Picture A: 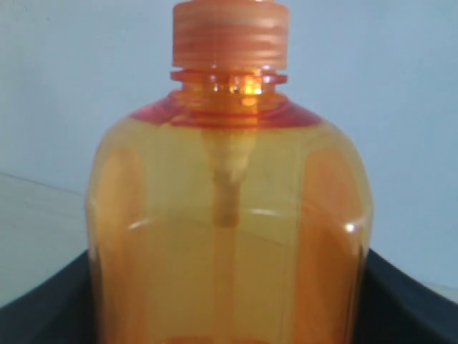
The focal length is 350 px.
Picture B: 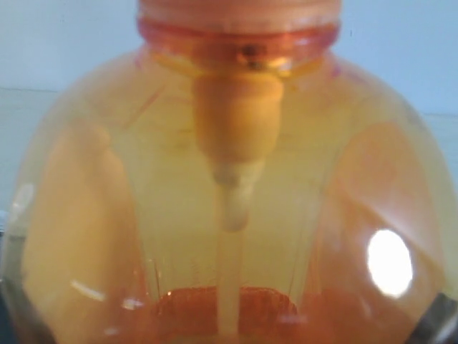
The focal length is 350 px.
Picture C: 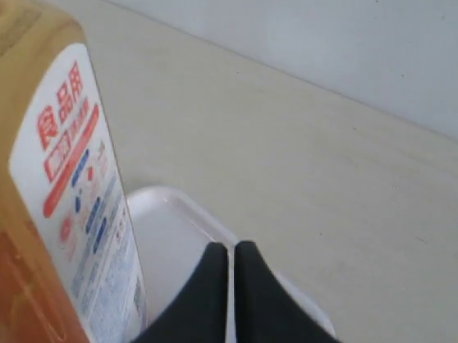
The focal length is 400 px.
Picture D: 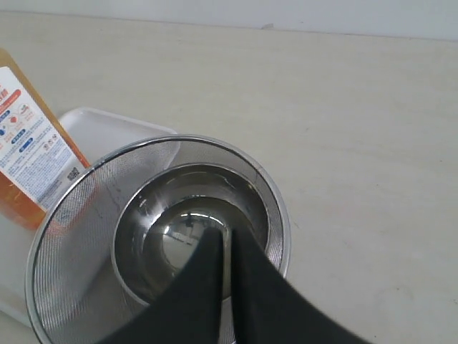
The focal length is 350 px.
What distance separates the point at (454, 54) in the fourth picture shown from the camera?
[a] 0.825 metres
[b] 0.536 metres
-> [b]
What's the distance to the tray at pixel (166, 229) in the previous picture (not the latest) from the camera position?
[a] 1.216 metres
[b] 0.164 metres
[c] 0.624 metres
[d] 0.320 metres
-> [d]
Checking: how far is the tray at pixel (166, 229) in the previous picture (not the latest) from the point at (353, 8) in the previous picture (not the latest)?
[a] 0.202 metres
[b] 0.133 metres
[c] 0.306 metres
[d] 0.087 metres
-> [c]
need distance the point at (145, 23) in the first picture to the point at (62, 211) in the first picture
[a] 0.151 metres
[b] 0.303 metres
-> [b]
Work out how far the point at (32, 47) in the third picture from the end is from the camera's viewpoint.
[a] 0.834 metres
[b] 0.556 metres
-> [b]
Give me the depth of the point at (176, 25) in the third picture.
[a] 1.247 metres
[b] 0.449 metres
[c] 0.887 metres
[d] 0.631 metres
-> [d]
